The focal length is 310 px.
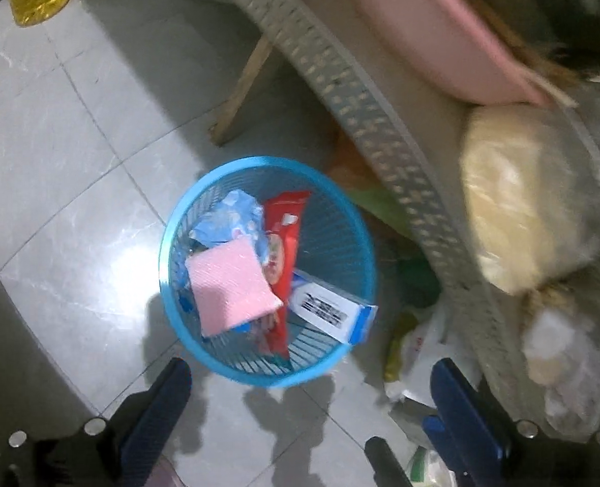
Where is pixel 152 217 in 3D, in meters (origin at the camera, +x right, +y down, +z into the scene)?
(-0.240, -0.048, 0.472)

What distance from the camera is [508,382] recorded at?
290 millimetres

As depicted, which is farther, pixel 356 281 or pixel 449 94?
pixel 356 281

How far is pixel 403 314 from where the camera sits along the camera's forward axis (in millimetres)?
677

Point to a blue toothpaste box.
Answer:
(333,311)

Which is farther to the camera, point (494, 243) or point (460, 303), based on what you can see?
point (460, 303)

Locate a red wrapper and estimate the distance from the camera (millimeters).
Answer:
(283, 263), 336 millimeters

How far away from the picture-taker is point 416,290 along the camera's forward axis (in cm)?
65.3

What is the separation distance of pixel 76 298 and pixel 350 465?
25.71 inches

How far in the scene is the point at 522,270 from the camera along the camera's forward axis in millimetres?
240

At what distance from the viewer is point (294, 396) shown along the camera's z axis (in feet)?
1.772

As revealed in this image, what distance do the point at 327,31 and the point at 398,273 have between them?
55.4cm

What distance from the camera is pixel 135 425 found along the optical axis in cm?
6.6

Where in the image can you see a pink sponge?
(231, 291)

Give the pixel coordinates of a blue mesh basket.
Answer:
(268, 370)

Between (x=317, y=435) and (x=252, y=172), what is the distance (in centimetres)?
51.5

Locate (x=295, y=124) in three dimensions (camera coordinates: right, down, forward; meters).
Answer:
(-0.010, -0.244, 0.611)

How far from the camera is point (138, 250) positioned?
1.493 feet

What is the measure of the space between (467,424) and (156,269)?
48.1 centimetres

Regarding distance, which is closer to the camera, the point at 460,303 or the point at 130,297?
the point at 460,303

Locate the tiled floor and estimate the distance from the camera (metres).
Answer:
[53,151], 0.401 metres

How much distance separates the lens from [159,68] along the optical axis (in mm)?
502
